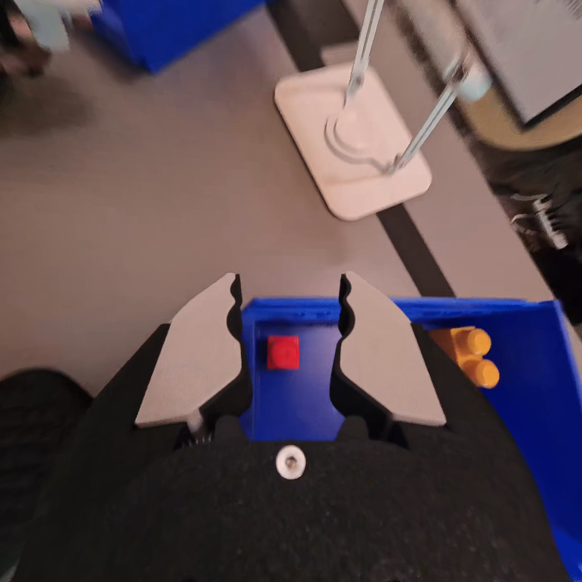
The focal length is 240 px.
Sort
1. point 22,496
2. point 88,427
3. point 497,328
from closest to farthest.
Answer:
point 88,427 → point 22,496 → point 497,328

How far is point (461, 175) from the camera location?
36.8 cm

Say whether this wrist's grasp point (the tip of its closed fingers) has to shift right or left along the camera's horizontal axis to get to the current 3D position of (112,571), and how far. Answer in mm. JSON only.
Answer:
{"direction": "left", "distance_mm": 27}

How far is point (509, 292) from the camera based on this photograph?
1.118 feet

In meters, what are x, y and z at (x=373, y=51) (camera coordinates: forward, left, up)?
(0.389, -0.132, 0.382)

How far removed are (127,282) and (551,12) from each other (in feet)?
1.269

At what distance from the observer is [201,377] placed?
0.071 metres

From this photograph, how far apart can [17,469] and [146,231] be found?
0.244m

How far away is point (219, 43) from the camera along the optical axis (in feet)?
1.148

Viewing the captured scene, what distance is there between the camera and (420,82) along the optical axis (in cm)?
39.1

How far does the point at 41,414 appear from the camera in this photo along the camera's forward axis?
0.720 feet

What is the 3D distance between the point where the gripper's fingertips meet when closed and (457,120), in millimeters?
624

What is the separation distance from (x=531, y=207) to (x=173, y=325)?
6.014 ft

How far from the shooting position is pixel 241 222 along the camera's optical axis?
11.98 inches

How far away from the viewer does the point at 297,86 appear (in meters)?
0.350

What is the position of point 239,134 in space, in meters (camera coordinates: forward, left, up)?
(0.327, 0.069, 0.210)

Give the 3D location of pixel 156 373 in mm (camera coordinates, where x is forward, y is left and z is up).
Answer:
(72, 40, -24)

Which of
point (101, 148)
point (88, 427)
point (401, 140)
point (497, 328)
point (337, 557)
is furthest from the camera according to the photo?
point (401, 140)

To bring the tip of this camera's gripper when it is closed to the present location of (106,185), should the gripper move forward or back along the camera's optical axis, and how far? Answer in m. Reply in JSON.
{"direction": "forward", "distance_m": 0.145}

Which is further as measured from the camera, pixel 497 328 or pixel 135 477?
pixel 497 328

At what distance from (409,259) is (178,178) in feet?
1.033

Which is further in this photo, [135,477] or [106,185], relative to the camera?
[106,185]

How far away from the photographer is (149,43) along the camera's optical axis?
293 mm

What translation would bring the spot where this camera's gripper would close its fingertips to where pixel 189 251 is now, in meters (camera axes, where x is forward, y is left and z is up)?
(0.144, 0.120, 0.038)

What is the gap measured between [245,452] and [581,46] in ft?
0.834

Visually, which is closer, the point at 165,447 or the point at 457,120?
the point at 165,447

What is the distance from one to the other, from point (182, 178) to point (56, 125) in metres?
0.159
